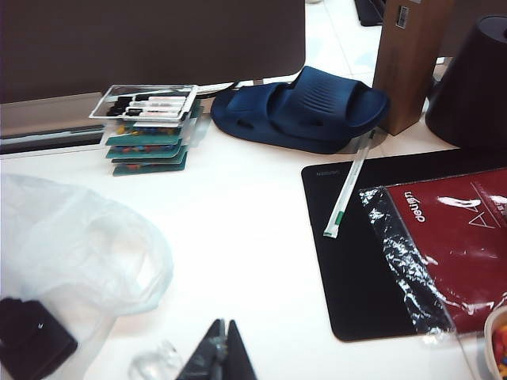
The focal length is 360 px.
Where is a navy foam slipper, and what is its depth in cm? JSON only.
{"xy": [304, 108], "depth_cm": 57.0}
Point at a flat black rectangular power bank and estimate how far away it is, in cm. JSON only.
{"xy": [31, 336], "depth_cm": 43.8}
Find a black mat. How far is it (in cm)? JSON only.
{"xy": [360, 260], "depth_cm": 47.3}
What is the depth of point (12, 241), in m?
0.487
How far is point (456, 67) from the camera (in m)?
0.551
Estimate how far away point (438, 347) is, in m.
0.396
